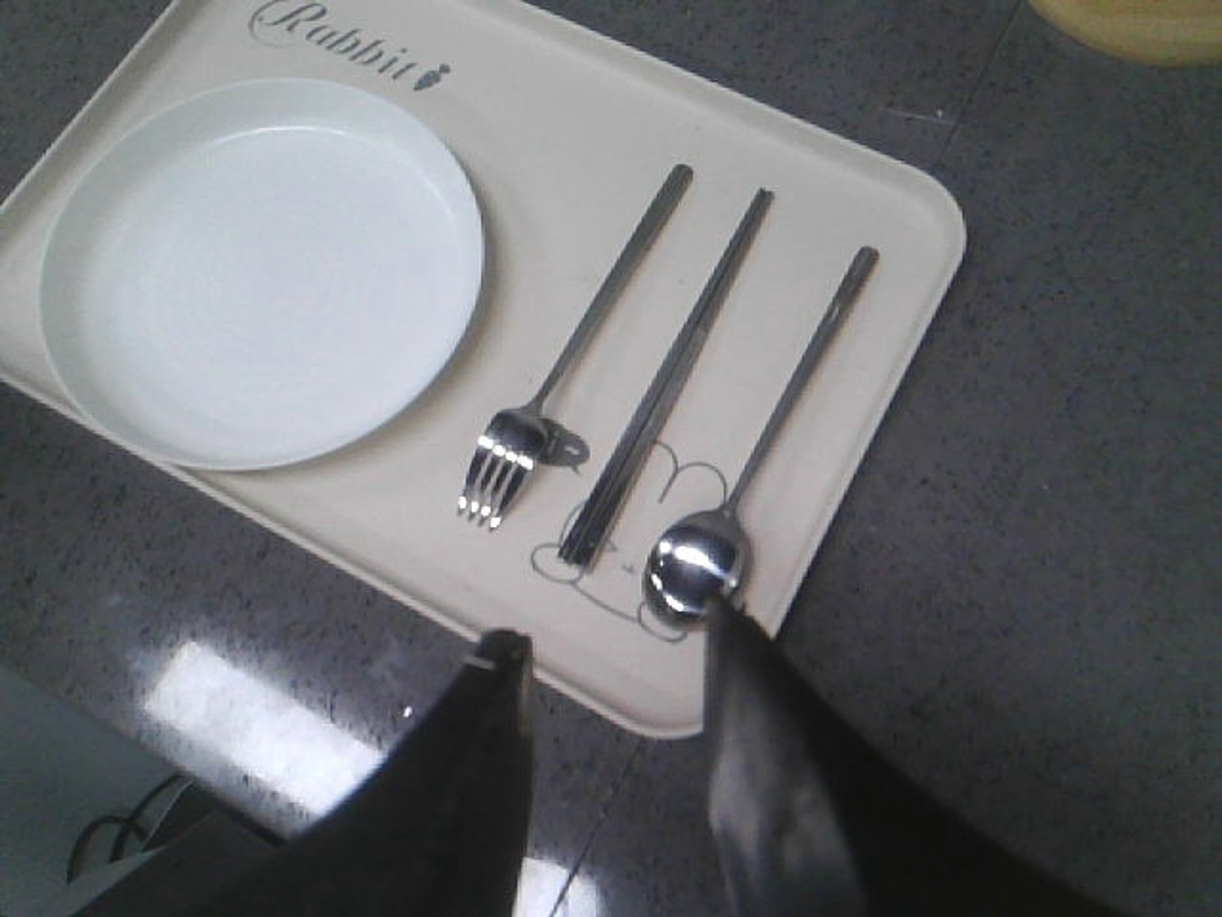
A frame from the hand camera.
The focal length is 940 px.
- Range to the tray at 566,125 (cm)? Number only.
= 42.8
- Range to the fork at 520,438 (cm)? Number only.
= 36.7
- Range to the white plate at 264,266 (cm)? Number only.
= 40.7
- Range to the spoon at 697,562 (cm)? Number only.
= 35.2
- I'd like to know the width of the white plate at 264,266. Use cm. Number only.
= 18.4
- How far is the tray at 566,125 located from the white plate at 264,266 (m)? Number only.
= 0.148
